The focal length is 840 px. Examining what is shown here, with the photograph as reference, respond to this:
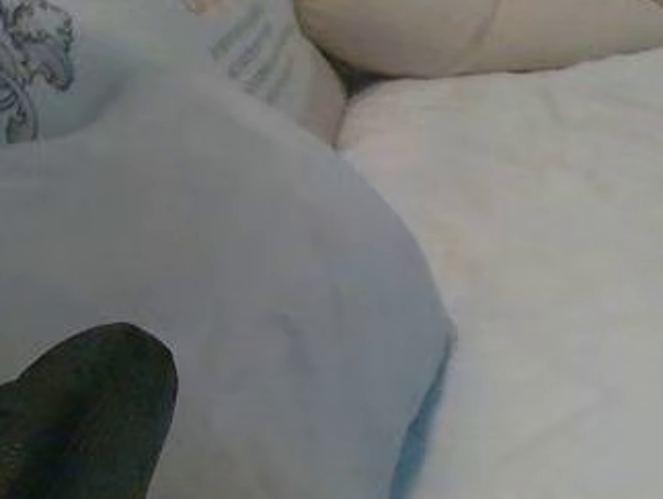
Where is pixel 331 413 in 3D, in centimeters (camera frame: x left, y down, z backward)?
(0.0, 6.3, -32.1)

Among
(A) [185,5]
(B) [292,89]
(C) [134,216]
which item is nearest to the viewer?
(C) [134,216]

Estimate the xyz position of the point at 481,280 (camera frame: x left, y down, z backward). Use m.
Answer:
(-0.109, 0.023, -0.605)

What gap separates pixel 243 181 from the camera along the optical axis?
1.257 feet

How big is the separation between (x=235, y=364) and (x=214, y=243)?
61mm

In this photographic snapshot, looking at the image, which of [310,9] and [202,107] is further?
[310,9]

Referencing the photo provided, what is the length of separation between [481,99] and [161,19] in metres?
0.51

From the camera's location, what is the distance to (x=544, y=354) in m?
0.50

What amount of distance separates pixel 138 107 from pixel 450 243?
325 mm

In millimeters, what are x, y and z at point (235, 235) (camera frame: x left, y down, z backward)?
(39, -6, -344)

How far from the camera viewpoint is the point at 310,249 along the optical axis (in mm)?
378

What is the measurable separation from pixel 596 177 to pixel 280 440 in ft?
1.80

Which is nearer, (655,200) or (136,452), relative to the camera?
(136,452)

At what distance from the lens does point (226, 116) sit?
43.5 centimetres

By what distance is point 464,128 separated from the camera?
3.044 feet

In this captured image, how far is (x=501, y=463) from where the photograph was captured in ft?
1.37

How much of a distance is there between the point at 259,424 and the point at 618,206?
1.618ft

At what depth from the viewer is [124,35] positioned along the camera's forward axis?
1.765 feet

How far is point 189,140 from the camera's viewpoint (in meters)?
0.39

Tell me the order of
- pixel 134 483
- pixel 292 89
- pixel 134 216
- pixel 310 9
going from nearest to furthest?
pixel 134 483 < pixel 134 216 < pixel 292 89 < pixel 310 9

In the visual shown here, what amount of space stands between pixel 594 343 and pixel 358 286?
193 millimetres

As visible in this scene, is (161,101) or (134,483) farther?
(161,101)

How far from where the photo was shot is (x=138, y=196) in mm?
332
